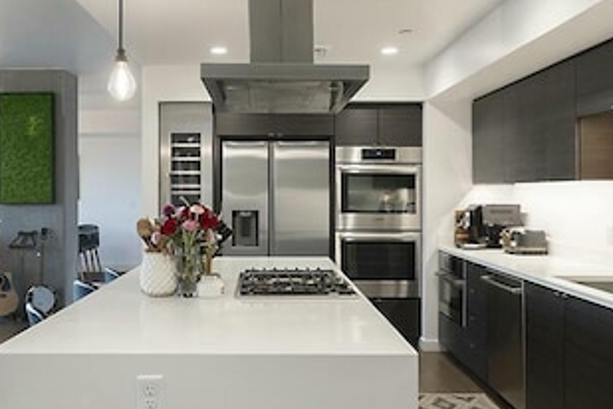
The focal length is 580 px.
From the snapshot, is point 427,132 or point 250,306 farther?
point 427,132

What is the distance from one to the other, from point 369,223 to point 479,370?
1535 millimetres

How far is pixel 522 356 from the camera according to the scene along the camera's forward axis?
3.58m

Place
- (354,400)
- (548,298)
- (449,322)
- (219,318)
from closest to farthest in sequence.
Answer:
(354,400) < (219,318) < (548,298) < (449,322)

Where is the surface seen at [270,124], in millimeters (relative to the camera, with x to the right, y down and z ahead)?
(-331, -714, 5149)

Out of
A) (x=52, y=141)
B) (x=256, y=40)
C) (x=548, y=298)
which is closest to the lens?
(x=256, y=40)

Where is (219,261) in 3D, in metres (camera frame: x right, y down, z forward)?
(-0.60, 0.38, 3.94)

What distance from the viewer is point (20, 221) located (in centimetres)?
608

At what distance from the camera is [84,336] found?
5.77 feet

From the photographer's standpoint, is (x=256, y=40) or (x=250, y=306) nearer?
(x=250, y=306)

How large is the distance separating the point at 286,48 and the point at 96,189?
8.08 metres

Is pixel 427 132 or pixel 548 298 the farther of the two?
pixel 427 132

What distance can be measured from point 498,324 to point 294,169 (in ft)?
6.97

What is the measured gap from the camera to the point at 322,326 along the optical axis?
6.41 feet

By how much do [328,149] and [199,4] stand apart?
2.16 meters

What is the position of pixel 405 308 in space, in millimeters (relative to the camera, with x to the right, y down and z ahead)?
(865, 926, 5315)

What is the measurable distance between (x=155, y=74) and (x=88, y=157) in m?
5.59

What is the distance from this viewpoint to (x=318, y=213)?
5.18 m

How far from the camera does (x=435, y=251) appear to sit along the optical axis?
524 cm

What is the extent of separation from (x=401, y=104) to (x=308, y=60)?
259cm

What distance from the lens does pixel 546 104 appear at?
12.5ft

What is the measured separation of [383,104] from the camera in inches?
207

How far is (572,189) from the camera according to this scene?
166 inches
